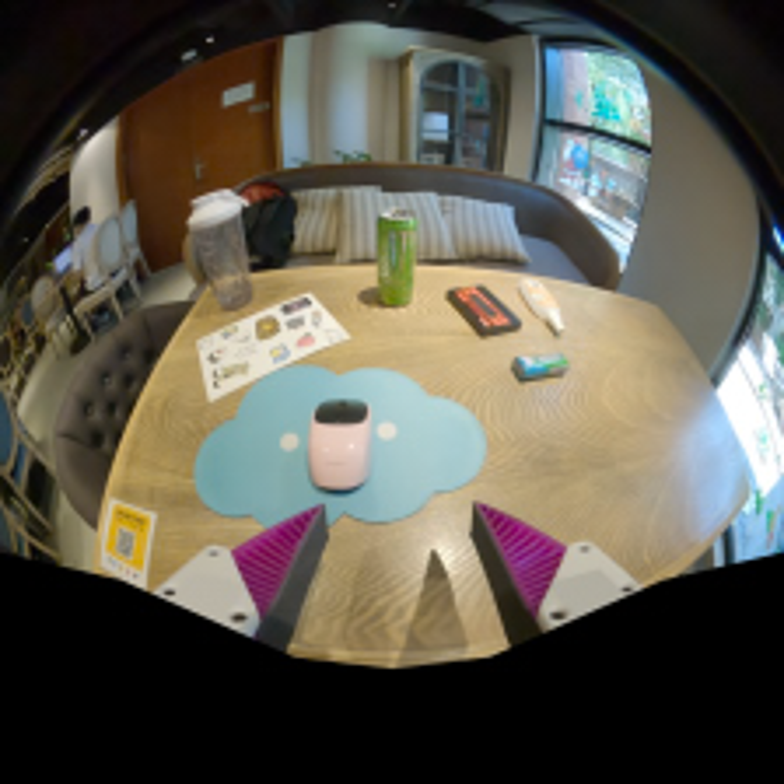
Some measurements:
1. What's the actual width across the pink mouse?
approx. 2.2 in
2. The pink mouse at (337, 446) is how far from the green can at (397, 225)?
approx. 11.8 in
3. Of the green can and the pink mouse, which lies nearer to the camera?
the pink mouse
